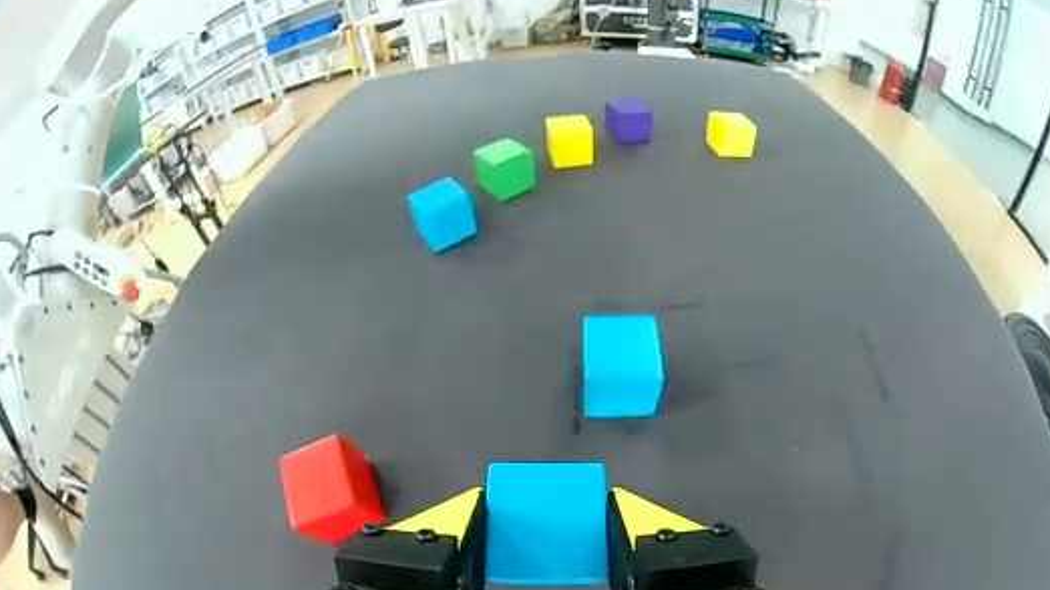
Of the blue cube located at (x=622, y=363) and the green cube located at (x=505, y=164), the one farther from the camera is the green cube.
The blue cube located at (x=622, y=363) is roughly 3cm across.
The purple cube located at (x=626, y=113) is at a depth of 31cm.
